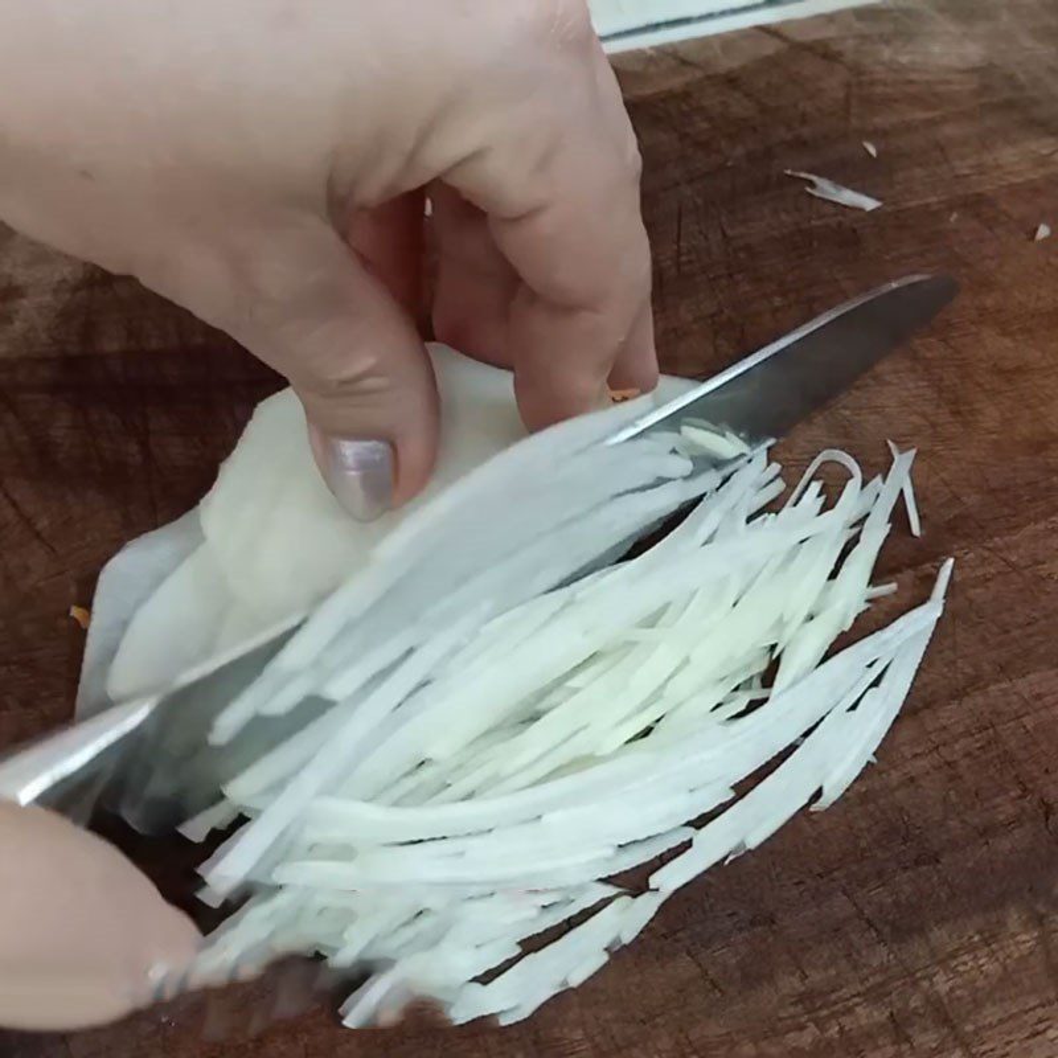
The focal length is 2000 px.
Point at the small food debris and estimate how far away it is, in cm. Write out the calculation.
Pixel: (836, 192)
Edge pixels: (786, 172), (877, 208)
Span in the image = sqrt((877 - 786)^2 + (208 - 172)^2) = 98 px
Real span: about 1.8 cm
Distance from the camera = focal length * real span / span in the image = 2000 * 1.8 / 98 = 36.7 cm
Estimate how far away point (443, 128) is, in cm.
25.2
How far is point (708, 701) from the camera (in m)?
0.315
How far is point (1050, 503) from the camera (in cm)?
33.1
